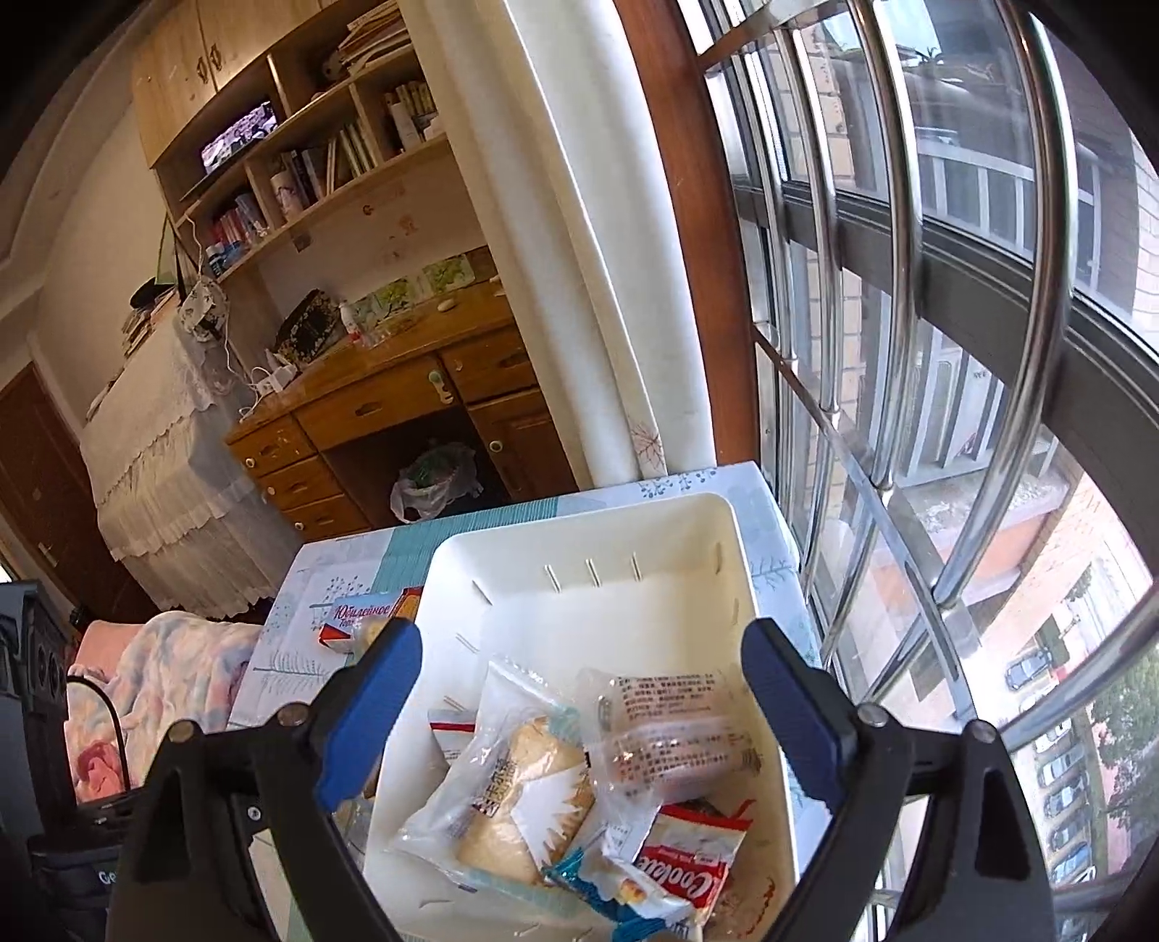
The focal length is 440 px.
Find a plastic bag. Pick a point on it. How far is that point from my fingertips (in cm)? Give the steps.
Where the fingertips would meet: at (584, 622), depth ≈ 12.9 cm
Plastic bag: at (440, 475), depth ≈ 141.8 cm
Ahead = object depth - fingertip depth = 141.8 - 12.9 = 128.9 cm
Right of the fingertips ≈ -46.5 cm
Down from the fingertips ≈ -11.7 cm
Total distance = √(ahead² + right² + down²) = √(128.9² + (-46.5)² + (-11.7)²) = 137.5 cm
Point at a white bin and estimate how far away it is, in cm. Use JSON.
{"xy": [645, 587], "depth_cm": 38.7}
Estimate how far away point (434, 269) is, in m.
1.264
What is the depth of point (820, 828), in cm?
20.2
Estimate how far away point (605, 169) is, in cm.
24.6
